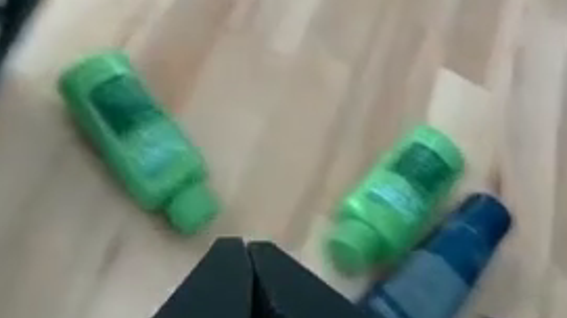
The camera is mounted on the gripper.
camera distance the point at (434, 296) minus the point at (5, 308): 70 mm.
the point at (457, 145) camera depth: 425 mm.
depth order the point at (281, 30) vs the point at (417, 256) - farther: The point at (281, 30).
the point at (164, 178) depth estimate: 305 mm.
